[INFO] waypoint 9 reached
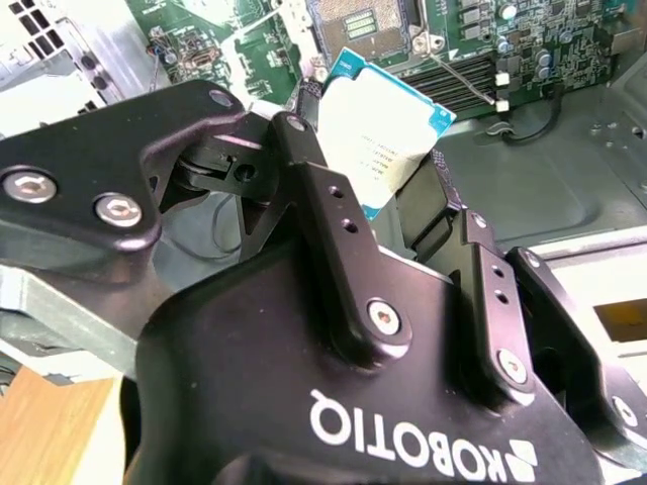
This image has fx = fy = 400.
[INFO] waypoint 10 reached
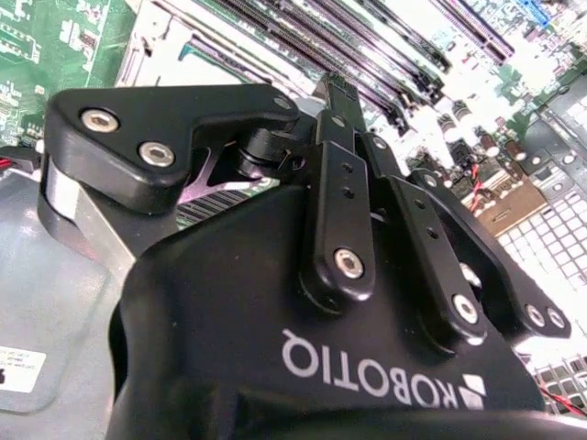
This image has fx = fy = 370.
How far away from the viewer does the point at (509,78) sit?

Approximately 6.8 inches

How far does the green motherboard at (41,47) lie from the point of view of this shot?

Approximately 6.3 inches

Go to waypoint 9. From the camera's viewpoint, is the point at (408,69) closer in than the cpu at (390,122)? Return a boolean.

False

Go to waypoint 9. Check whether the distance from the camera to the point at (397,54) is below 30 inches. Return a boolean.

True

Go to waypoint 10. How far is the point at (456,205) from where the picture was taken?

Approximately 4.3 inches

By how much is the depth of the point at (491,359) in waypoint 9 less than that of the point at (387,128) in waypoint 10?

5.0 inches

